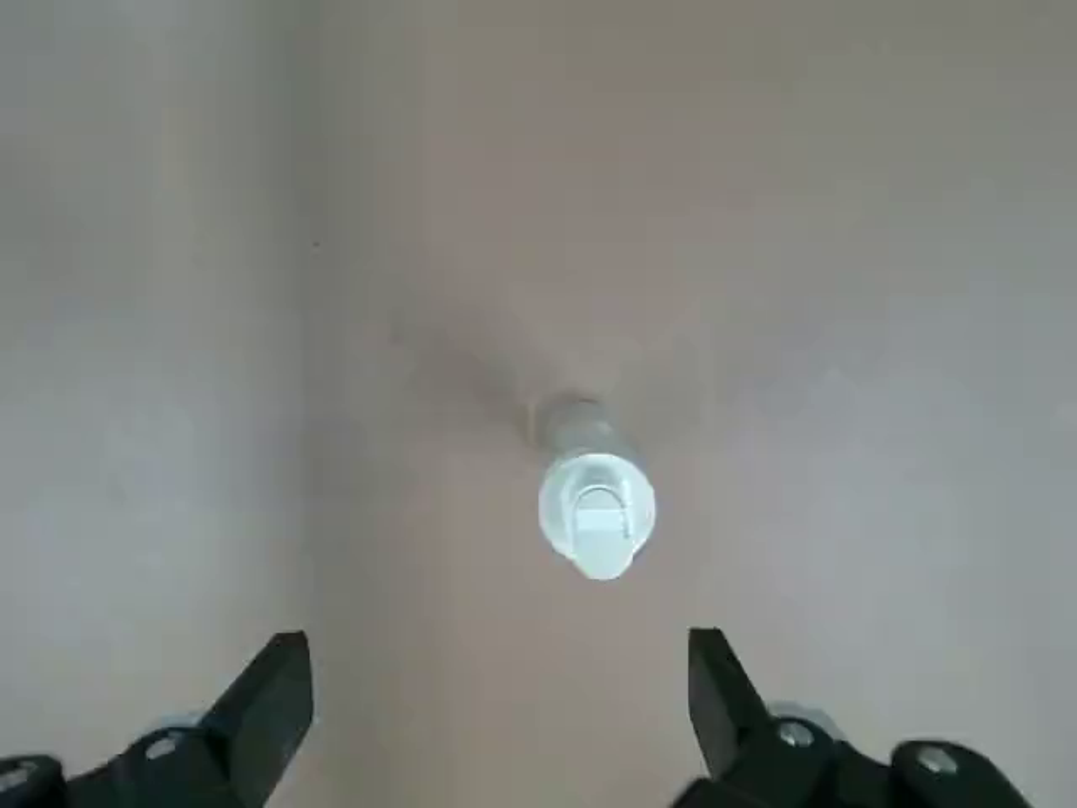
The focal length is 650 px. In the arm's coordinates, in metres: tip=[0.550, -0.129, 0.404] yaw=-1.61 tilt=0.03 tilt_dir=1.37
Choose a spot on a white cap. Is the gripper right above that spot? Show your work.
White cap: at (596, 497)
Where the gripper would land: (547, 419)
Gap right in the picture ≈ 0.029 m
Gap up in the picture ≈ -0.005 m
Picture right, in the arm's axes = (cos(yaw), sin(yaw)) = (cos(-1.61), sin(-1.61)) = (-0.039, -0.999)
Picture up, in the arm's axes = (-sin(yaw), cos(yaw)) = (0.999, -0.039)
Move = gap right × picture right + gap up × picture up = 0.029 × (-0.039, -0.999) + (-0.005) × (0.999, -0.039) = (-0.006, -0.029) m
New position = tip + move = (0.550, -0.129) + (-0.006, -0.029) = (0.544, -0.158) m
Length of the move = √((-0.006)² + (-0.029)²) = 0.030 m
Lined up (within 0.02 m)? 0.030 ≥ 0.02, so no
